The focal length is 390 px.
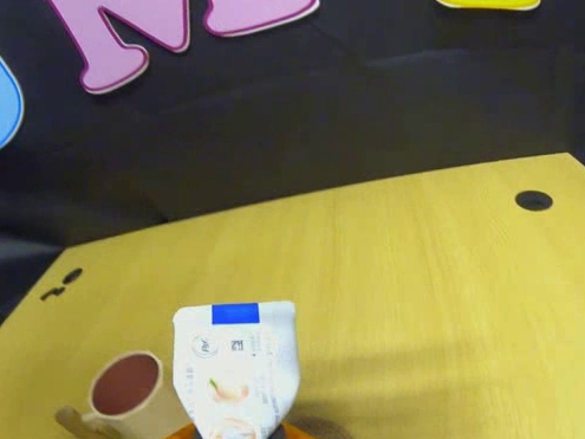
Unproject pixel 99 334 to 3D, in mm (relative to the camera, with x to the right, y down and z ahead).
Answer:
(-274, 183, 468)

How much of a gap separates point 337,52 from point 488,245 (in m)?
0.34

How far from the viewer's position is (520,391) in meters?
0.24

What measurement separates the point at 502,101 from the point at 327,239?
1.222 feet

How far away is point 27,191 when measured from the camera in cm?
63.2

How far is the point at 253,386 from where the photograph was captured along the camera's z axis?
0.390 feet

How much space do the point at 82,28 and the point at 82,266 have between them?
1.701 ft

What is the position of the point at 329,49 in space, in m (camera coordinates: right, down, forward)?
(0.058, -0.265, 0.473)

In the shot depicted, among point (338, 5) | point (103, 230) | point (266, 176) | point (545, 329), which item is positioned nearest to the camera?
point (545, 329)

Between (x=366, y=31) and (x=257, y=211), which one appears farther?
(x=257, y=211)

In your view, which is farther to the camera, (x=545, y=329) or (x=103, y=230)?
(x=103, y=230)

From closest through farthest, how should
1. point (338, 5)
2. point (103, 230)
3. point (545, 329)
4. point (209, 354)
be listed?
point (209, 354), point (545, 329), point (338, 5), point (103, 230)

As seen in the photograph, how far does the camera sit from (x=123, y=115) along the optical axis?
0.54m

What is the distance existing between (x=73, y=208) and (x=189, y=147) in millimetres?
305

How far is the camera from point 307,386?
0.31 metres

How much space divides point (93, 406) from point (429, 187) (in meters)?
0.53

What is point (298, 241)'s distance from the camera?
533mm

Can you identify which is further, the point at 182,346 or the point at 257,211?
the point at 257,211

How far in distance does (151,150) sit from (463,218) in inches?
19.30

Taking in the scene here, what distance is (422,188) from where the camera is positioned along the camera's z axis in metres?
0.56

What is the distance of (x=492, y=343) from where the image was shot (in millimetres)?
289

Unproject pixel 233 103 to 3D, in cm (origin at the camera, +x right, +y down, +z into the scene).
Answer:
(-8.2, -19.7, 53.7)

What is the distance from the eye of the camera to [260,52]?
480 mm
